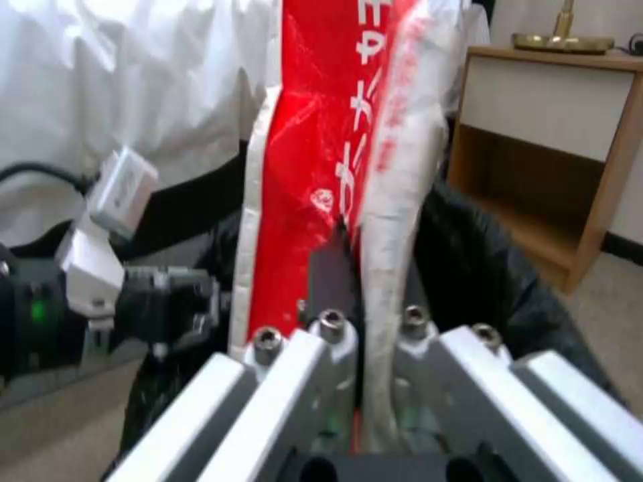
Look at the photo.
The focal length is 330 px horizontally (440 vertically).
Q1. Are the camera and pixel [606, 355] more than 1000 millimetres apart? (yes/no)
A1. no

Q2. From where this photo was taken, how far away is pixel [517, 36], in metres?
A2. The depth is 0.887 metres.

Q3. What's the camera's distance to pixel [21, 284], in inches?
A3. Around 6.5 inches.

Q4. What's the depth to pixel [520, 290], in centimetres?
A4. Around 18.8 centimetres.

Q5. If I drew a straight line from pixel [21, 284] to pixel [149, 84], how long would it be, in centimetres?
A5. roughly 34.8 centimetres

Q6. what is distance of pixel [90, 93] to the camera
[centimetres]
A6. Estimated at 41.4 centimetres.

